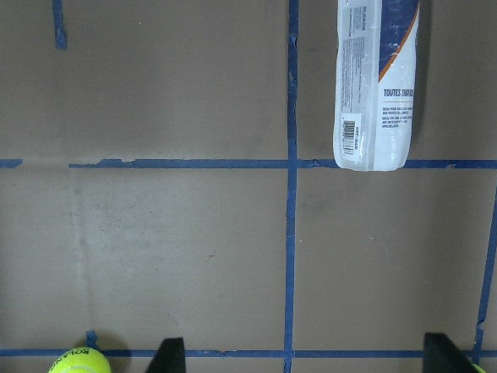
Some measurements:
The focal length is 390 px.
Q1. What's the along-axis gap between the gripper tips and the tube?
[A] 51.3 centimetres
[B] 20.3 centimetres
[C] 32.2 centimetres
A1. B

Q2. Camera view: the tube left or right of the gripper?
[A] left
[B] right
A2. B

